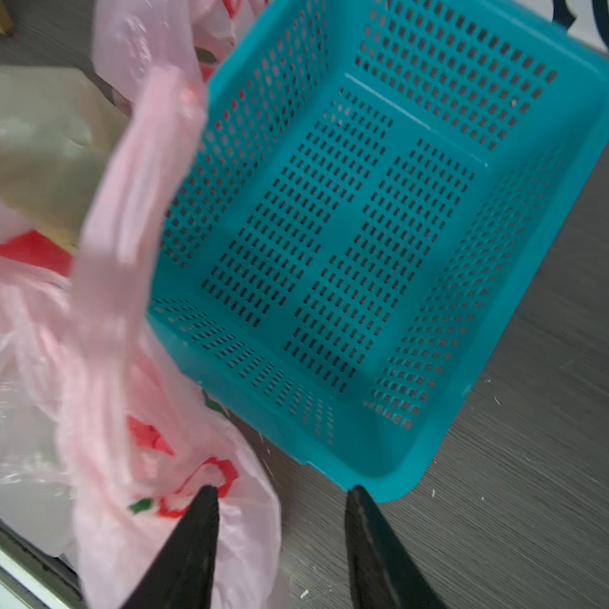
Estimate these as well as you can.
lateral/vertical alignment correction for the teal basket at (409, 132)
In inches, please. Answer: 4.5 inches right, then 3.2 inches up
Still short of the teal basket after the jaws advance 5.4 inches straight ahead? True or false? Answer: True
